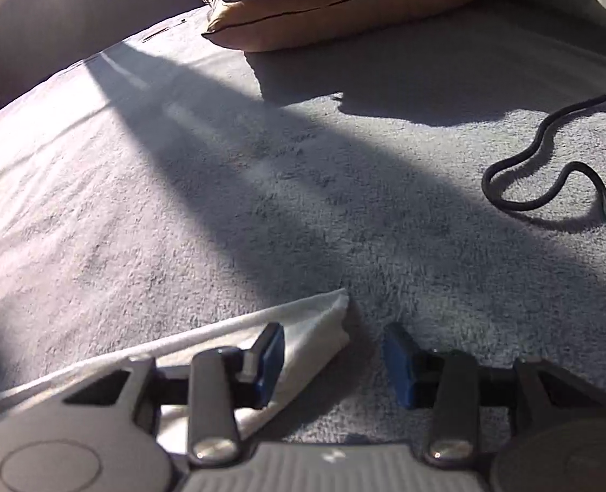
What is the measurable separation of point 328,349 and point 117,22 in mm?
2370

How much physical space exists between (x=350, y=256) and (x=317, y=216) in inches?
1.65

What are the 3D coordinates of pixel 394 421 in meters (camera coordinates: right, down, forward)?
(0.037, 0.073, 0.154)

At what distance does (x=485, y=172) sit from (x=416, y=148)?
60 millimetres

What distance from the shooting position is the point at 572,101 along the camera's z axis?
0.876 ft

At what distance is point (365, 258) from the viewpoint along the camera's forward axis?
0.218 metres

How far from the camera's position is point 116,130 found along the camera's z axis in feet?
1.584

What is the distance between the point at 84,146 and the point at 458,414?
55.7cm

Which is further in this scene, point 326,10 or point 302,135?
point 326,10

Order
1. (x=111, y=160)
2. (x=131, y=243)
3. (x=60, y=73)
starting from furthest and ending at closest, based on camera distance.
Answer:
(x=60, y=73)
(x=111, y=160)
(x=131, y=243)

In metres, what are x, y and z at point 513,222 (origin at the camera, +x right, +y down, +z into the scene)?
(0.117, -0.013, 0.204)

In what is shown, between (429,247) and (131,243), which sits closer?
(429,247)

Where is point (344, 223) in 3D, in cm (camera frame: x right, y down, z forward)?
(2.5, -1.4, 24.1)

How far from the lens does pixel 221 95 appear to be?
1.494 feet

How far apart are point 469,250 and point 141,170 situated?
0.308 meters

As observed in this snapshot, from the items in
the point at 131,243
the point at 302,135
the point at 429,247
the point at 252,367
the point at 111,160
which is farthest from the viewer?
the point at 111,160

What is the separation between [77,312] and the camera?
0.253 m

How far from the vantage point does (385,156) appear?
0.907ft

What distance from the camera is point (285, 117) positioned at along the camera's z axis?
36.4 cm

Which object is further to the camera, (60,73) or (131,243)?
(60,73)

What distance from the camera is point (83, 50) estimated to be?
187.5 cm

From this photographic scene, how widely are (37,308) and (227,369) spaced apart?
0.881 ft

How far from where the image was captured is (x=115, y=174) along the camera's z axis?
38.4cm
